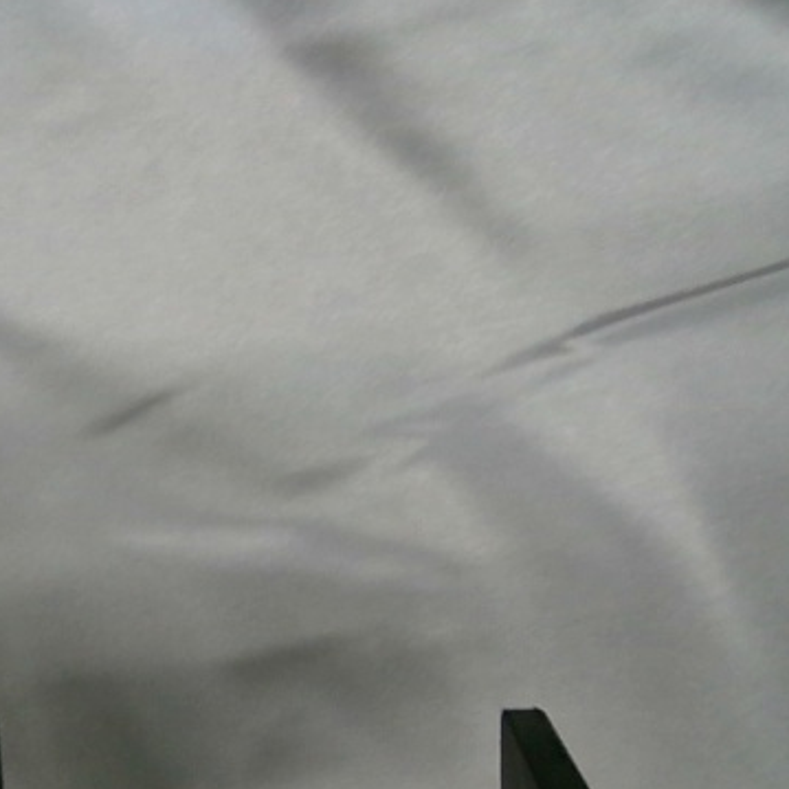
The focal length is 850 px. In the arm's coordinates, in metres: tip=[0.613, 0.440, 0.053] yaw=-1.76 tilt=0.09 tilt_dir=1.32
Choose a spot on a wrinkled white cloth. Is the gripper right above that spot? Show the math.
Wrinkled white cloth: at (229, 335)
Spot straight below the gripper: (285, 623)
Offset right in the picture: about -0.013 m
Offset up in the picture: about 0.074 m
Picture right, in the arm's axes = (cos(yaw), sin(yaw)) = (cos(-1.76), sin(-1.76)) = (-0.188, -0.982)
Picture up, in the arm's axes = (-sin(yaw), cos(yaw)) = (0.982, -0.188)
Move = offset right * picture right + offset up * picture up = -0.013 * (-0.188, -0.982) + 0.074 * (0.982, -0.188) = (0.075, -0.001) m
Target = tip + move = (0.613, 0.440) + (0.075, -0.001) = (0.688, 0.439) m
Distance to move = sqrt(0.075^2 + (-0.001)^2) = 0.075 m
Lined up (within 0.02 m)? 0.075 >= 0.02, so no
